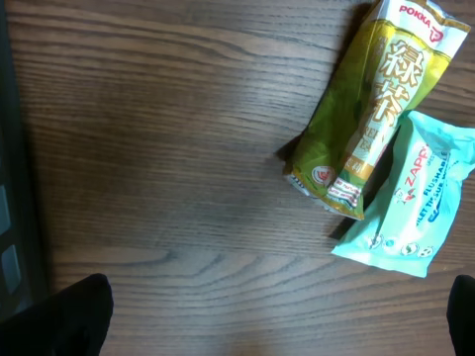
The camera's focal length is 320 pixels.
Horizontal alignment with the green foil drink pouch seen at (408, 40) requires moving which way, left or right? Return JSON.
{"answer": "right"}
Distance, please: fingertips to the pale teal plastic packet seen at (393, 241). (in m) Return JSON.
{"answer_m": 0.163}
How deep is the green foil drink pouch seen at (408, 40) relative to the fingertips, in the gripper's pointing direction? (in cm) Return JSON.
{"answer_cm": 11.7}
